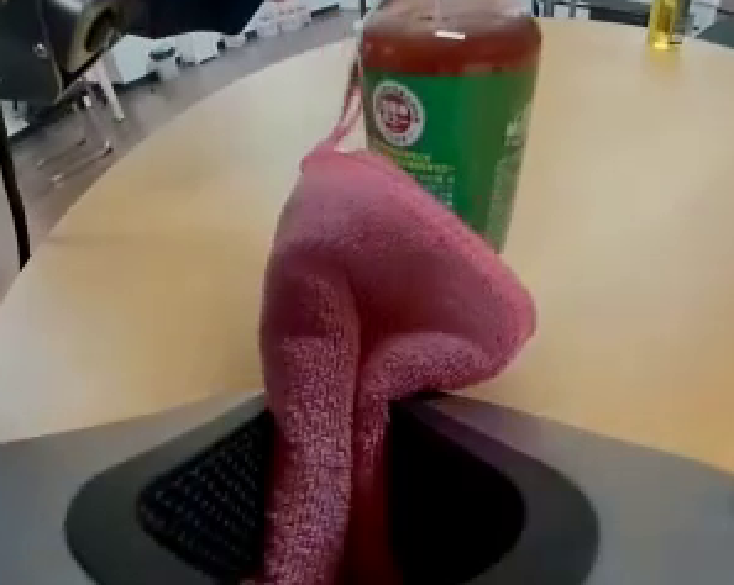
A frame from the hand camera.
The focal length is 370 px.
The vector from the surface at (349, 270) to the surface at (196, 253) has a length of 0.13 metres.
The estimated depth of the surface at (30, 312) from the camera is 0.17 metres.
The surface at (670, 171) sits 0.21 metres from the camera.
